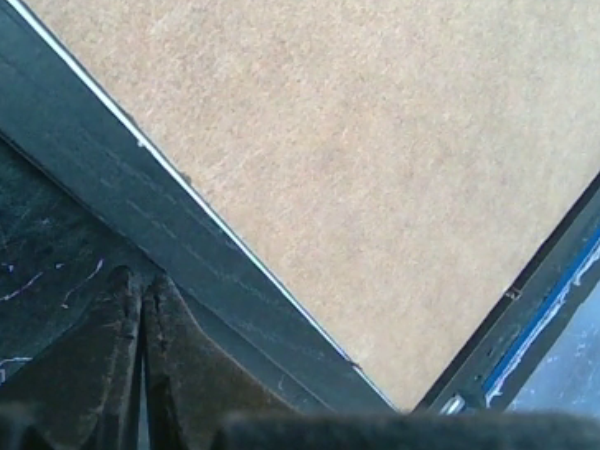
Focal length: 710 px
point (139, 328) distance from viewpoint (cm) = 11.1
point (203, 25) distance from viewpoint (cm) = 12.3
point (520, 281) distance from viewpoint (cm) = 31.4
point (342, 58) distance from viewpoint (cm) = 15.7
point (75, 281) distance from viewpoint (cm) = 14.4
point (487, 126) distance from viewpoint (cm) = 22.5
